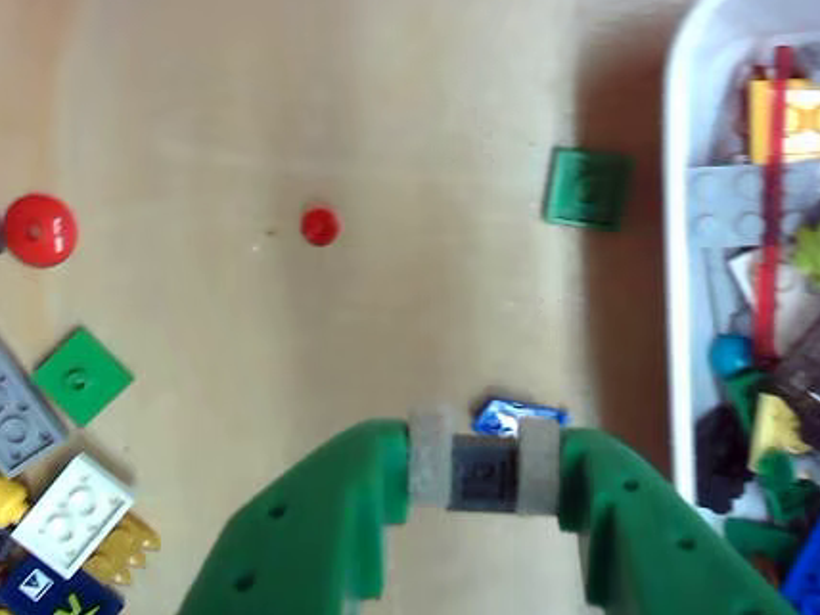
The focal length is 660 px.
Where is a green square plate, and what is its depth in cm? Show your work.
Pixel: (583, 188)
Edge pixels: (547, 183), (627, 195)
Size in pixels = sqrt((627 - 547)^2 + (195 - 183)^2) = 81 px
True size: about 1.8 cm
Depth = focal length * true size / size in pixels = 660 * 1.8 / 81 = 14.7 cm
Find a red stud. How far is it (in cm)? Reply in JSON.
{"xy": [318, 223], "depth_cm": 16.0}
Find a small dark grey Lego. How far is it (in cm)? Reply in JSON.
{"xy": [478, 478], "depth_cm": 10.7}
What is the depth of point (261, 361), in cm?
16.5
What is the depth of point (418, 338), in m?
0.162
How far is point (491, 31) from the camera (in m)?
0.148
